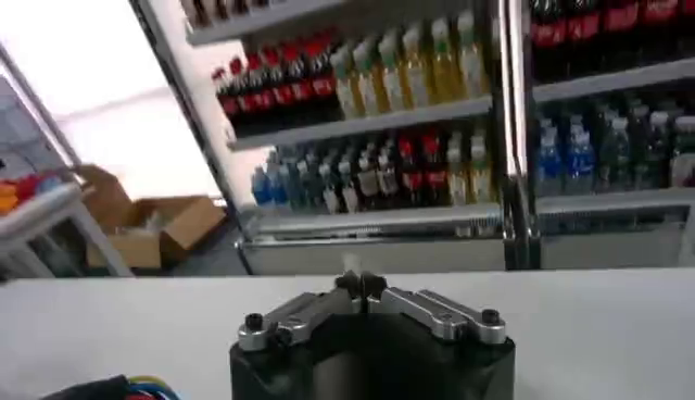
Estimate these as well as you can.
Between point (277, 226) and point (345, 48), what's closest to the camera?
Point (345, 48), by the look of it.
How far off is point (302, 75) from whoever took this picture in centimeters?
About 109.2 centimetres from the camera.
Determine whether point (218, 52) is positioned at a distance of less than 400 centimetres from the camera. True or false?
true
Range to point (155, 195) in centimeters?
Depth: 250.4 centimetres.
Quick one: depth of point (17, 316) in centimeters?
Somewhere near 51.1 centimetres.
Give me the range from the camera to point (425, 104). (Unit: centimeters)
102.0 centimetres or so.
